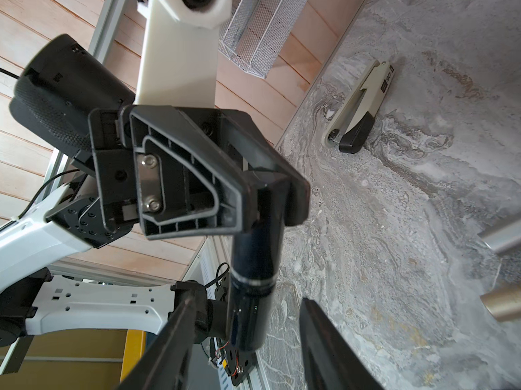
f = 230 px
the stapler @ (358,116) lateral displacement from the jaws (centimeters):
right by 16.8
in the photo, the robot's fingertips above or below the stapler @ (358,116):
below
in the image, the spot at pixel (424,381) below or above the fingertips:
below
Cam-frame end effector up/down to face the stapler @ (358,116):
up
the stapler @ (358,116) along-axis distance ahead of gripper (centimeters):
31.2
